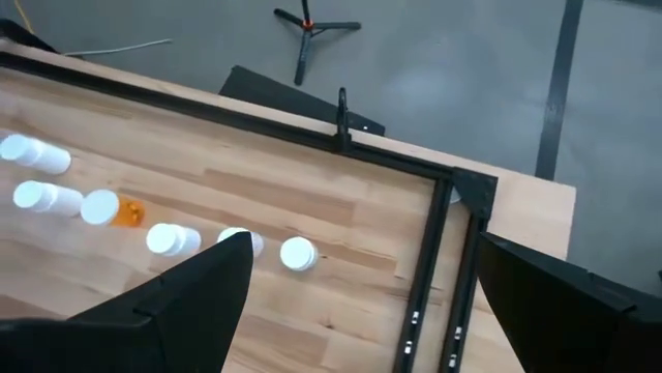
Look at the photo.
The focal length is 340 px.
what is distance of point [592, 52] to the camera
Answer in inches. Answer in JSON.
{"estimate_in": 55.1}
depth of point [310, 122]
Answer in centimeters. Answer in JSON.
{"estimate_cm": 48.7}
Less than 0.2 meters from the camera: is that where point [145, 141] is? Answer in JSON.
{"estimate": false}
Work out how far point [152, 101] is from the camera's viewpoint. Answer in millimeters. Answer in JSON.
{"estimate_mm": 509}
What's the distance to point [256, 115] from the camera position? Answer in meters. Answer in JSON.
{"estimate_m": 0.494}
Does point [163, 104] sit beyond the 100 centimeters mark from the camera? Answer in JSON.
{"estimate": false}
